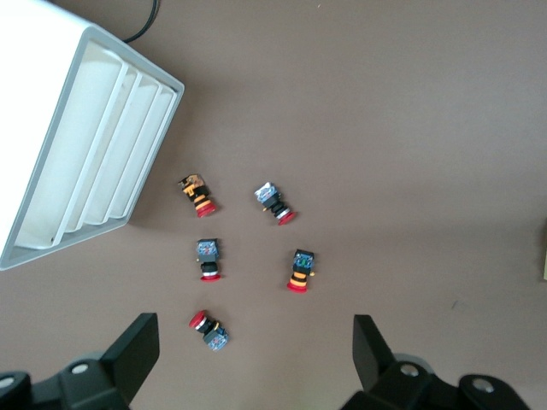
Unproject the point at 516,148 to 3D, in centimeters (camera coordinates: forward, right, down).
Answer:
(58.5, 42.8, -10.8)

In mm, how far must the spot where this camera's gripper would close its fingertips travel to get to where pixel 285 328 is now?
521

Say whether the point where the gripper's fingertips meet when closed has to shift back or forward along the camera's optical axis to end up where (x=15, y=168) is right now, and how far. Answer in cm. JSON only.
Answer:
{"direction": "forward", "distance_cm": 17.9}

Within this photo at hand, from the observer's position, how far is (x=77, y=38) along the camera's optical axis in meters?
0.321

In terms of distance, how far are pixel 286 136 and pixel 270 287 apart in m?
0.289

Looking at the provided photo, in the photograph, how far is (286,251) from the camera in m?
0.632

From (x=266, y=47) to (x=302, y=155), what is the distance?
20.1 centimetres

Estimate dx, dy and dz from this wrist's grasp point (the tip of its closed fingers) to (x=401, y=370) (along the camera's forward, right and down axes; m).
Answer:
(-0.059, 0.050, -0.010)

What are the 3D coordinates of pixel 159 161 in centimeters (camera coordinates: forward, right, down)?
(62.0, -21.9, -8.8)

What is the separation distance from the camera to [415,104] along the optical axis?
58.2 centimetres

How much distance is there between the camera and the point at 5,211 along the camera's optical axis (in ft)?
1.150

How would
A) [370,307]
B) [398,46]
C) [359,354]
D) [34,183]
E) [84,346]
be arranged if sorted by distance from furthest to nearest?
[84,346], [370,307], [398,46], [34,183], [359,354]

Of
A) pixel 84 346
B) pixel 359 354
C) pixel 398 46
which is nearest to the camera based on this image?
pixel 359 354

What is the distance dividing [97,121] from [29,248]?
175mm

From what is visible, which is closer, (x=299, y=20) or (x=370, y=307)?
(x=299, y=20)

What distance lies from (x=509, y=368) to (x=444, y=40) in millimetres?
630

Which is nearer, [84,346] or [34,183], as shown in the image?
[34,183]

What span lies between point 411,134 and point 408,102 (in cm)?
5.5

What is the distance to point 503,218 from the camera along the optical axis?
60.3 cm

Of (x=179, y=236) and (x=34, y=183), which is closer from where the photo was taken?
(x=34, y=183)

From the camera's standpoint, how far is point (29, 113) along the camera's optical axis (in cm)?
33.5

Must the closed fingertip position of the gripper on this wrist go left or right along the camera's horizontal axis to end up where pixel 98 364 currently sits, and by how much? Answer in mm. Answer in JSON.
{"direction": "left", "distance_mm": 50}

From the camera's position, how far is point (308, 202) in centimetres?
61.6

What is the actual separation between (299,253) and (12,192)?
425mm

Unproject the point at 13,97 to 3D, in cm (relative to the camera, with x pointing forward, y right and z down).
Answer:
(33.4, -26.7, -11.3)

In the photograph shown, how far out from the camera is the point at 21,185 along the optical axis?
347mm

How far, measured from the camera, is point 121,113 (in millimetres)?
453
